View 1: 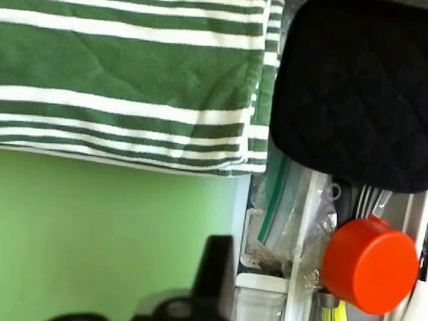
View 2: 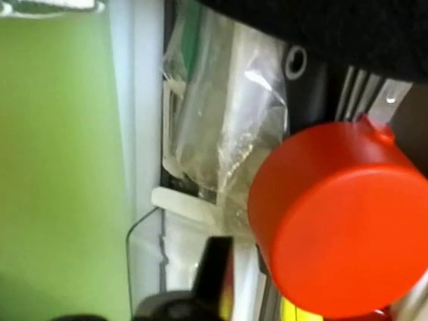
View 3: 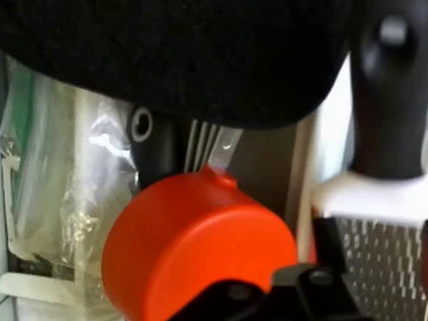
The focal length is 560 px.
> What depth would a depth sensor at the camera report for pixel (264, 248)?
Around 10.3 inches
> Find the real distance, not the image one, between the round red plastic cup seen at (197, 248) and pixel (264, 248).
Around 1.4 inches
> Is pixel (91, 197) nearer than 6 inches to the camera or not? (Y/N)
N
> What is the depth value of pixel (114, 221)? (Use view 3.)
Around 11.1 inches
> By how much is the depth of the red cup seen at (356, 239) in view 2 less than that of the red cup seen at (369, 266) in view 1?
10.2 inches
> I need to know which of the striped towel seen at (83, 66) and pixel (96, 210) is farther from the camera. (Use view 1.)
Pixel (96, 210)
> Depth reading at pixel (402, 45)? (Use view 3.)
Around 6.7 inches
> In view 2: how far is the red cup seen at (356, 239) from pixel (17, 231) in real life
Around 11.3 inches
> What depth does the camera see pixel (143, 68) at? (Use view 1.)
Around 19.6 inches
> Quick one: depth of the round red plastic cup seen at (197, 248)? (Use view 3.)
Around 9.6 inches
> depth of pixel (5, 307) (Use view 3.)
Around 14.1 inches
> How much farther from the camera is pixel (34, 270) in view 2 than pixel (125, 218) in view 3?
6.7 inches
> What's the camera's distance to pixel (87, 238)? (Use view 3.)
Around 11.7 inches
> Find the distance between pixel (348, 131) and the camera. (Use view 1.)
Around 19.3 inches
